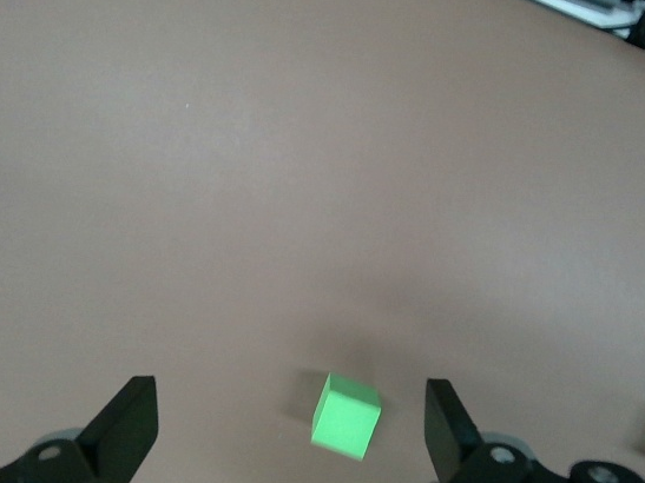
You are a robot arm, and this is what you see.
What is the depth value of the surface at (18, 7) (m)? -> Somewhere near 0.528 m.
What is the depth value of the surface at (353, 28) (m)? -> Somewhere near 0.537 m.
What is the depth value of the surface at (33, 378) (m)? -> Somewhere near 0.558 m.
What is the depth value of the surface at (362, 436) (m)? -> Somewhere near 0.506 m.
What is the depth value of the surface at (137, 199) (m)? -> Somewhere near 0.546 m.
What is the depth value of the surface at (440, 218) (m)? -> Somewhere near 0.554 m.
